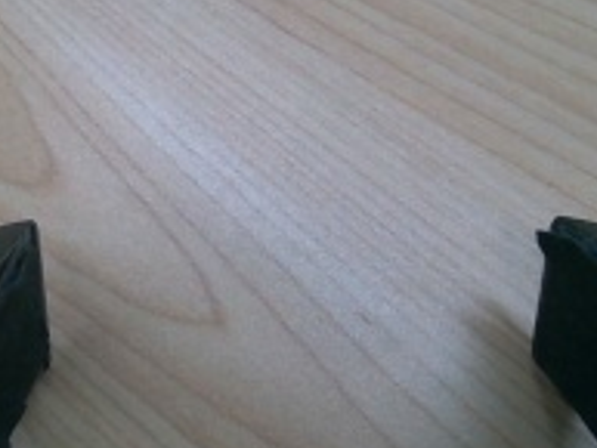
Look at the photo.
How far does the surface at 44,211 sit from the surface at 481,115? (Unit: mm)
About 84 mm
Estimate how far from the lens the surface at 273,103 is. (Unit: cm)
About 12.9 cm
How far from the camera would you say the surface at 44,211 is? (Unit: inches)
About 4.5 in
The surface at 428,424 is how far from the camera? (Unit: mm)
About 105 mm
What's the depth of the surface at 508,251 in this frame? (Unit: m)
About 0.120 m
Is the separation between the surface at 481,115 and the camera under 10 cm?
No
